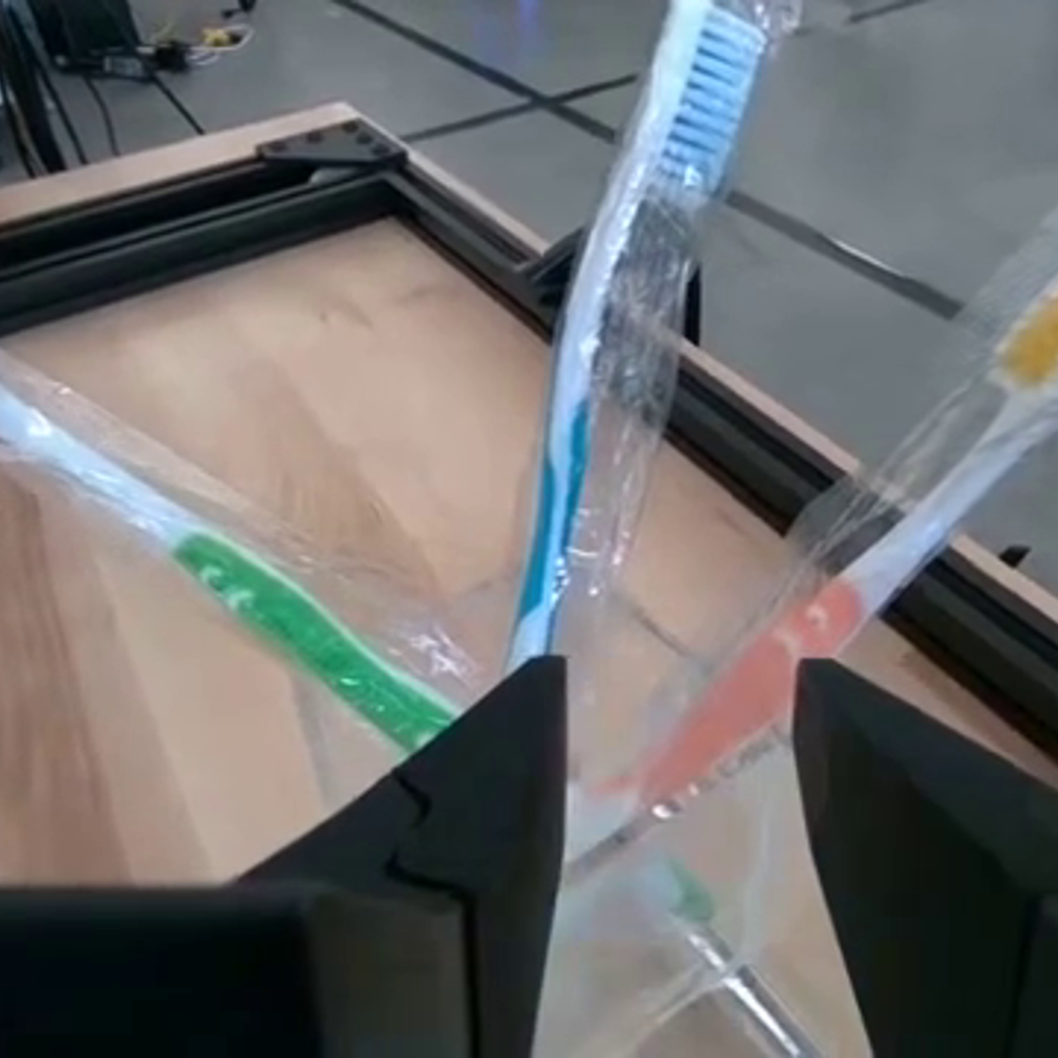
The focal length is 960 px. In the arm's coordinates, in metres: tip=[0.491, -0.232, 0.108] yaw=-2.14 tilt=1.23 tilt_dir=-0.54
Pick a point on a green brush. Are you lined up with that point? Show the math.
Green brush: pixel (95, 486)
Where the gripper would land if it went straight down: below the image
Gap right in the image ≈ -0.086 m
Gap up in the image ≈ 0.042 m
Image right, in the arm's axes = (cos(yaw), sin(yaw)) = (cos(-2.14), sin(-2.14)) = (-0.539, -0.842)
Image up, in the arm's axes = (-sin(yaw), cos(yaw)) = (0.842, -0.539)
Move = gap right · image right + gap up · image up = -0.086 · (-0.539, -0.842) + 0.042 · (0.842, -0.539) = (0.082, 0.050) m
New position = tip + move = (0.491, -0.232) + (0.082, 0.050) = (0.573, -0.182) m
Distance to move = √(0.082² + 0.050²) = 0.096 m
Lined up (within 0.02 m)? 0.096 ≥ 0.02, so no
